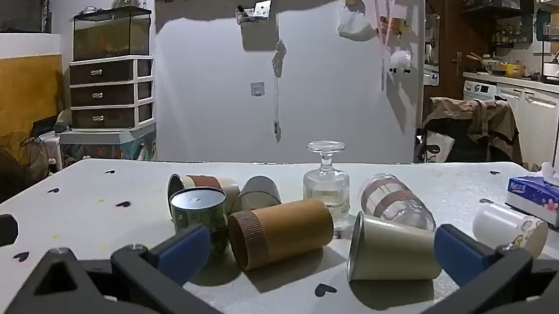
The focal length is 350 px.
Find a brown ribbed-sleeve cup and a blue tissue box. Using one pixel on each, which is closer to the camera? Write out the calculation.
Brown ribbed-sleeve cup: at (281, 233), depth ≈ 39.3 cm
Blue tissue box: at (544, 193), depth ≈ 47.8 cm
Depths: 39.3 < 47.8
Closer: brown ribbed-sleeve cup
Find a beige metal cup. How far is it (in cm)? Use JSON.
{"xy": [392, 249], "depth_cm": 34.9}
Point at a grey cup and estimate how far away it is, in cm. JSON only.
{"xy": [261, 191], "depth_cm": 46.6}
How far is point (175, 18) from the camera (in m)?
1.297
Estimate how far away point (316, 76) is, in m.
1.372
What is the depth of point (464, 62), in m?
3.353
